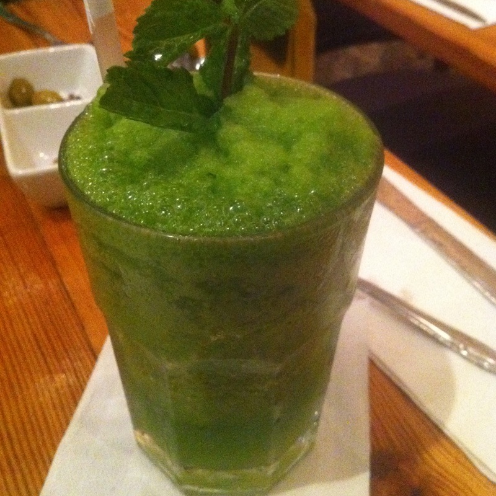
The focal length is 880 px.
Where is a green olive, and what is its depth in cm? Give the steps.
Position in the image: (45, 97)
Opposite edges: (31, 98), (61, 97)
Apparent span = √((61 - 31)² + (98 - 97)²) = 30 px
Physical span ≈ 1.8 cm
Distance from the camera = focal length · physical span / apparent span = 880 · 1.8 / 30 = 52.8 cm
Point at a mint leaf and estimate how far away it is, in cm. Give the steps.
Position in the image: (157, 97)
Opposite edges: (107, 81), (211, 113)
Apparent span = √((211 - 107)² + (113 - 81)²) = 109 px
Physical span ≈ 2.9 cm
Distance from the camera = focal length · physical span / apparent span = 880 · 2.9 / 109 = 23.4 cm
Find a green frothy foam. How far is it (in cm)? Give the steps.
Position in the image: (227, 165)
Opposite edges: (71, 177), (379, 150)
Apparent span = √((379 - 71)² + (177 - 150)²) = 309 px
Physical span ≈ 8.4 cm
Distance from the camera = focal length · physical span / apparent span = 880 · 8.4 / 309 = 23.9 cm
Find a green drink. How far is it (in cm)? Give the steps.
Position in the image: (227, 271)
Opposite edges: (211, 491), (236, 95)
Apparent span = √((236 - 211)² + (491 - 95)²) = 397 px
Physical span ≈ 11.2 cm
Distance from the camera = focal length · physical span / apparent span = 880 · 11.2 / 397 = 24.8 cm
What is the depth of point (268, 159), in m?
0.235
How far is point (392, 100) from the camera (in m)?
0.711
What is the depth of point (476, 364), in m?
0.322
